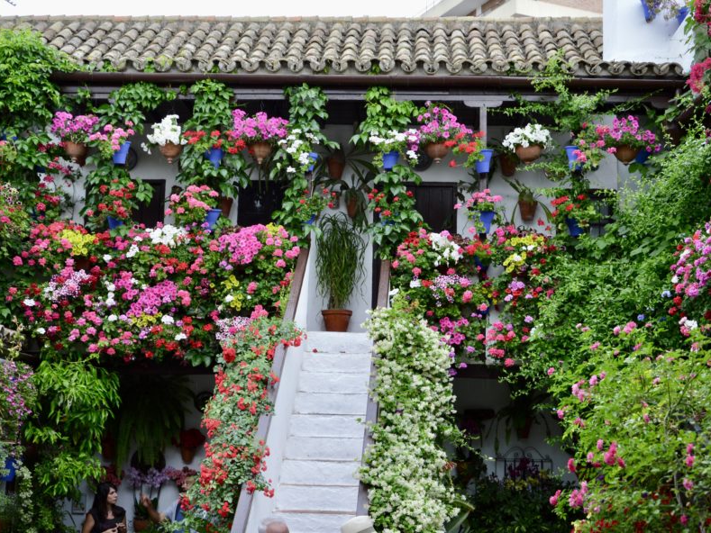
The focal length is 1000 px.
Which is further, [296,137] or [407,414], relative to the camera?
[296,137]

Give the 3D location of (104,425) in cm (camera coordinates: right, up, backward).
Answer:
(-302, -191, -1205)

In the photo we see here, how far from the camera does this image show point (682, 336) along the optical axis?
8609 millimetres

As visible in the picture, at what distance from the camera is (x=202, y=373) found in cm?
1252

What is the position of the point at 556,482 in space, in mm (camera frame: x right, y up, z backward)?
(2399, -2577, -11902)

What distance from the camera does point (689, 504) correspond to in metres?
5.97

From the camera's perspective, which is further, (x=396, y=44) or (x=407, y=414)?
(x=396, y=44)

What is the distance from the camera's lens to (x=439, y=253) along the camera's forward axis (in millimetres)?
11437

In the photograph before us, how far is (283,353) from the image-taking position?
31.3ft

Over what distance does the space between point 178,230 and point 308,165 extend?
67.4 inches

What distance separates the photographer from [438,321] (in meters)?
11.3

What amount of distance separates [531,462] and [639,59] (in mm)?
5100

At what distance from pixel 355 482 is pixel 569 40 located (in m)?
7.00

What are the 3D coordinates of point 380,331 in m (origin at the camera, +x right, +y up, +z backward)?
(0.25, -0.63, -9.69)

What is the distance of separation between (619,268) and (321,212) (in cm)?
425

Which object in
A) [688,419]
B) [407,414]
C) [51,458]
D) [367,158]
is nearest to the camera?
[688,419]

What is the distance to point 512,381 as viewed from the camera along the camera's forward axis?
10.9 m

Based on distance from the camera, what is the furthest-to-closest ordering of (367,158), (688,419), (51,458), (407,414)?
1. (367,158)
2. (51,458)
3. (407,414)
4. (688,419)

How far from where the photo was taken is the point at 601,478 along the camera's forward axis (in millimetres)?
7321

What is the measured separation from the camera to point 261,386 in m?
9.09

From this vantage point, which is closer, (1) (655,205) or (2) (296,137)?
(1) (655,205)

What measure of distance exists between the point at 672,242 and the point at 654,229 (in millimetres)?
344

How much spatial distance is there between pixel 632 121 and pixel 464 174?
225 centimetres
